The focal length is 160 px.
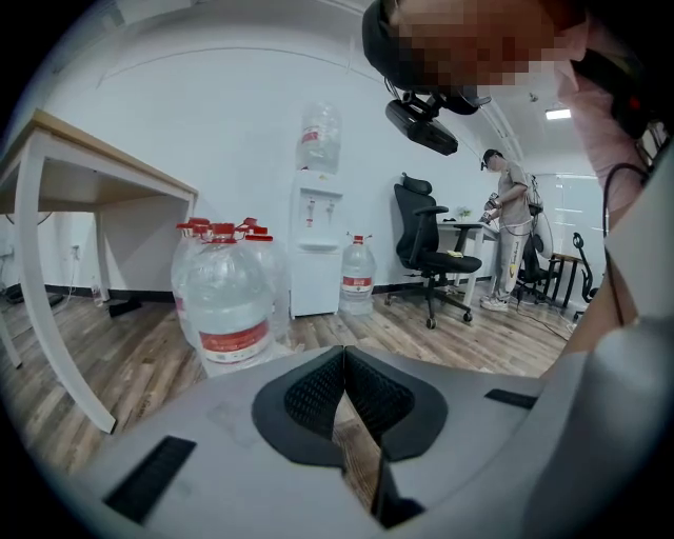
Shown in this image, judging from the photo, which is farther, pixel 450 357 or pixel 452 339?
pixel 452 339

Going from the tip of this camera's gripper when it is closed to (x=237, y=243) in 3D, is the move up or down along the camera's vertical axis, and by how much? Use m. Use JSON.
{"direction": "up", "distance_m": 0.122}

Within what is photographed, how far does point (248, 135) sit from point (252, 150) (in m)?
0.12

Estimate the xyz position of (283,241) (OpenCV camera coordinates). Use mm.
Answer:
(-376, -184, 1019)

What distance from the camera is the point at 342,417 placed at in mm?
356

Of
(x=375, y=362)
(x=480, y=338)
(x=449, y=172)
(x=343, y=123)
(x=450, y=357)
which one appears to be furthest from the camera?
(x=449, y=172)

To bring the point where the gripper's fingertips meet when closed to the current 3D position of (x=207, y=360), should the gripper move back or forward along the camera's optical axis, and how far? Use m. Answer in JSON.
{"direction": "forward", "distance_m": 0.217}

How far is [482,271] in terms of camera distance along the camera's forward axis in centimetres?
232.0

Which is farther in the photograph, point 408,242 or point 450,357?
point 408,242

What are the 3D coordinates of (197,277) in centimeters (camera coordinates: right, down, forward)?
(-31.8, 1.8, 28.6)

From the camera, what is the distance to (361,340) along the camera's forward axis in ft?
2.44

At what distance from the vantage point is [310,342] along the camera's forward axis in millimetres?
695

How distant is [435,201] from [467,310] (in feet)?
3.35

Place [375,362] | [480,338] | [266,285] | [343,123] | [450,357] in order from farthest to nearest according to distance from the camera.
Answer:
[343,123] > [480,338] > [450,357] > [266,285] > [375,362]

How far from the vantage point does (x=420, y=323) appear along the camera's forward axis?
0.93m

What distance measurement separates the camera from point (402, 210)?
1.16 meters

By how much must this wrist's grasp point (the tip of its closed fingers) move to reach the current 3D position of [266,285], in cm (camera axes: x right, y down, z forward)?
(-22.3, -0.5, 33.2)

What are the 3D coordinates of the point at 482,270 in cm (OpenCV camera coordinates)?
(255.6, 1.5, 231.1)

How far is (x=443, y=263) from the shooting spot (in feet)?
2.72

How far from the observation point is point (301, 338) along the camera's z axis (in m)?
0.72

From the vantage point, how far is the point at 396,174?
4.052ft

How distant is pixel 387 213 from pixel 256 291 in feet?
3.95

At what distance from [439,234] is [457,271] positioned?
0.91 m

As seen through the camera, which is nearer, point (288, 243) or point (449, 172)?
point (288, 243)

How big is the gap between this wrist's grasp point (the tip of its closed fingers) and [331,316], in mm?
892

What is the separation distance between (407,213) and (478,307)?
1.10 meters

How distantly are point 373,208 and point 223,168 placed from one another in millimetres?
1095
